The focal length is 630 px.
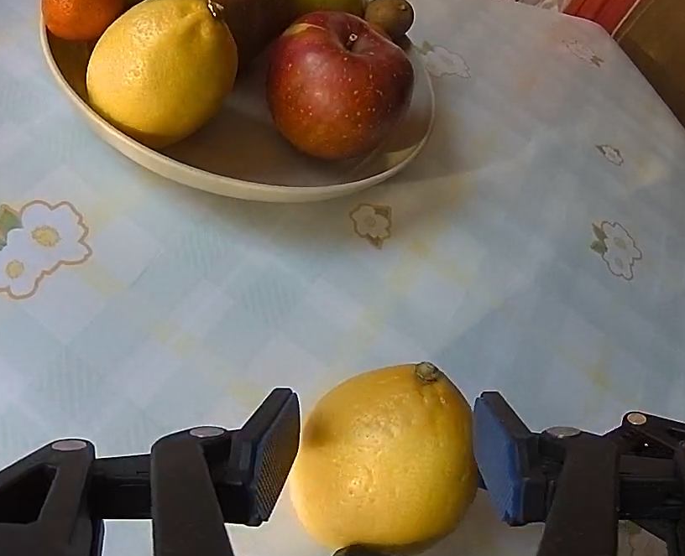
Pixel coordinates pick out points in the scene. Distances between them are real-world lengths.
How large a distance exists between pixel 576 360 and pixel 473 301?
59mm

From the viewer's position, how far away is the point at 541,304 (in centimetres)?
29.2

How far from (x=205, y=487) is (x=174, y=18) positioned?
17.2 centimetres

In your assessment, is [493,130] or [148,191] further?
[493,130]

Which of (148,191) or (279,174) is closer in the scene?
(148,191)

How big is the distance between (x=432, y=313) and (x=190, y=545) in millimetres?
201

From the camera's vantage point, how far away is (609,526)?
0.070 meters

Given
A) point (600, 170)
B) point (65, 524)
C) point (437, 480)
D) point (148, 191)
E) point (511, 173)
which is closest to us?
point (65, 524)

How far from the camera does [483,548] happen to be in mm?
207

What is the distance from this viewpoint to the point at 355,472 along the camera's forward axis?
0.495 ft

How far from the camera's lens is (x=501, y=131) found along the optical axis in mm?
365

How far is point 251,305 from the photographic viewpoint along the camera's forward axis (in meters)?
0.230

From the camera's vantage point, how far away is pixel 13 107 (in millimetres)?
232

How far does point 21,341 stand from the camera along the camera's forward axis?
18.6 centimetres

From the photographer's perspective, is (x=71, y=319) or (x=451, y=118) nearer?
(x=71, y=319)

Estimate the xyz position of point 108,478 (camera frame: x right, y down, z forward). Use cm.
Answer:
(-3.8, 3.3, 9.3)

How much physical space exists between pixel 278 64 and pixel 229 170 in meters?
0.048

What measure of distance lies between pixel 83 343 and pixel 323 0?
8.22 inches

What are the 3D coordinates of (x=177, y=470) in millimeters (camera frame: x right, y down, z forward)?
(-25, 29, 90)

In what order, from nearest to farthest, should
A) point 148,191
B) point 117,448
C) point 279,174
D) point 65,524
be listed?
point 65,524, point 117,448, point 148,191, point 279,174

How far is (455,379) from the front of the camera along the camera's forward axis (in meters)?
0.248

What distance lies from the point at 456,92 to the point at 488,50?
0.262ft

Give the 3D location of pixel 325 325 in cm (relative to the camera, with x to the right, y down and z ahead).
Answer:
(-0.7, 1.8, 23.8)
